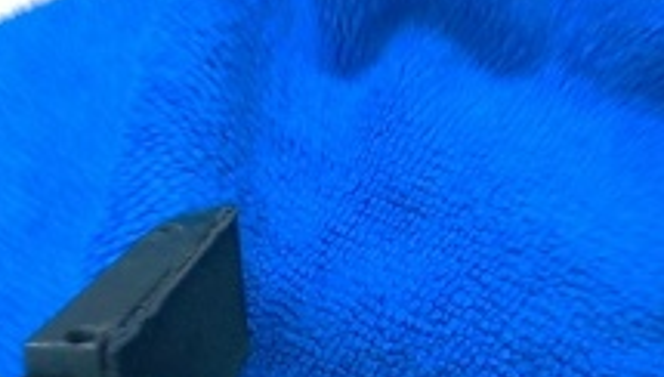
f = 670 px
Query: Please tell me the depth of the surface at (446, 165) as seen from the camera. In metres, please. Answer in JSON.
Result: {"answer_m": 0.105}
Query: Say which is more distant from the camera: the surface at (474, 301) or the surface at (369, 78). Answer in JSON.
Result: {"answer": "surface at (369, 78)"}
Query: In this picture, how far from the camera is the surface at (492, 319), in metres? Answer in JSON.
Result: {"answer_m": 0.091}
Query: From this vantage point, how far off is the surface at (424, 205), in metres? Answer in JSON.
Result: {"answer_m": 0.102}
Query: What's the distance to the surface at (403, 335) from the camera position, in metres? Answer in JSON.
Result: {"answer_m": 0.092}
